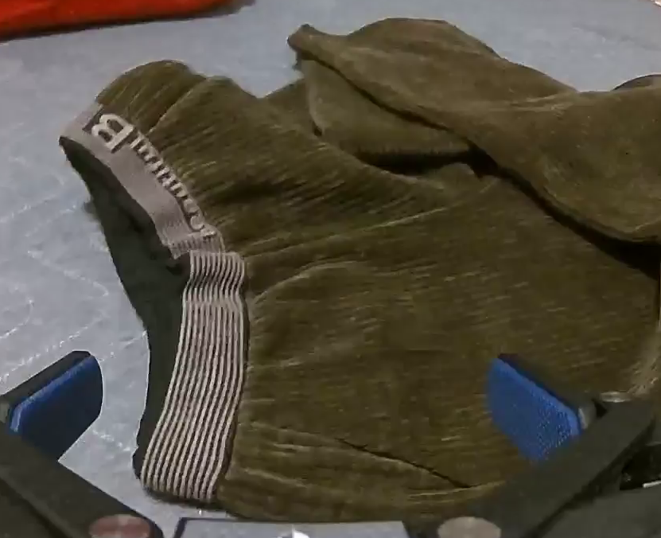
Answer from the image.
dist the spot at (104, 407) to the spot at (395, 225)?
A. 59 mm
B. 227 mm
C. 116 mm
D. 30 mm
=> B
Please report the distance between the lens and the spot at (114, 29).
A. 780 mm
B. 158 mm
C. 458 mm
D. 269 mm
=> A
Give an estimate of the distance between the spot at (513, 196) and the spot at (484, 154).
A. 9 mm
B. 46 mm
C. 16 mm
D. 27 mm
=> B
